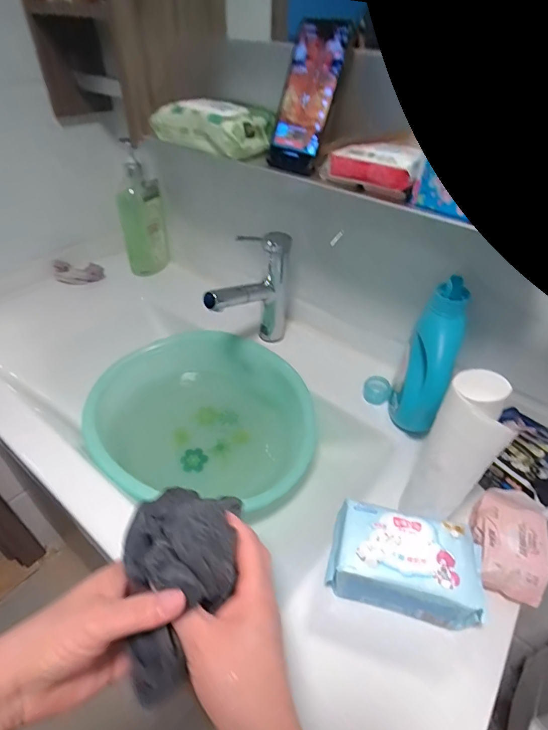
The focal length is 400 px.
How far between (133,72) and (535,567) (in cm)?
82.7

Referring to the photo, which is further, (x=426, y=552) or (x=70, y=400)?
(x=70, y=400)

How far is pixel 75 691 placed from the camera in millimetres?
262

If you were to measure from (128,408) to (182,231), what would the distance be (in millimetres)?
433

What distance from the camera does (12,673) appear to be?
0.770 ft

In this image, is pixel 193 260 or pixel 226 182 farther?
pixel 193 260

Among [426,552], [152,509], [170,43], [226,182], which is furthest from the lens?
[226,182]

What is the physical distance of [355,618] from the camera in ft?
1.351

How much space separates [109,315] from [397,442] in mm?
658

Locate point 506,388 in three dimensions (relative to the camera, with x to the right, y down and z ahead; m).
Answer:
(0.238, 0.024, 0.406)

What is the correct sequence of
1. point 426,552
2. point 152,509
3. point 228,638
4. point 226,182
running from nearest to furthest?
point 228,638, point 152,509, point 426,552, point 226,182

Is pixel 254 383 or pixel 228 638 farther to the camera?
pixel 254 383

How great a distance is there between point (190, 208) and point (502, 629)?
872 mm

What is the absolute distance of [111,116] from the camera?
785 mm

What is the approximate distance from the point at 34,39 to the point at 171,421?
2.333 feet

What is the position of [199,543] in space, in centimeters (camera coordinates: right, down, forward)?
(-5.1, 12.4, 27.5)

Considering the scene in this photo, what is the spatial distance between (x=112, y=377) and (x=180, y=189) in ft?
1.377

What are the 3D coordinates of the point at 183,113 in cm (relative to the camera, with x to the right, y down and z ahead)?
(-12.9, -35.8, 56.5)

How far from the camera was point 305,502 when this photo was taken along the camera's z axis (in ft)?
1.972

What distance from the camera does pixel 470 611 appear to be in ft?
1.212

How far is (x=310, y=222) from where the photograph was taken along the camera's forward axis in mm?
794

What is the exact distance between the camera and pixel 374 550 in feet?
1.310

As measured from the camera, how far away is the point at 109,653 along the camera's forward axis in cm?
28.0
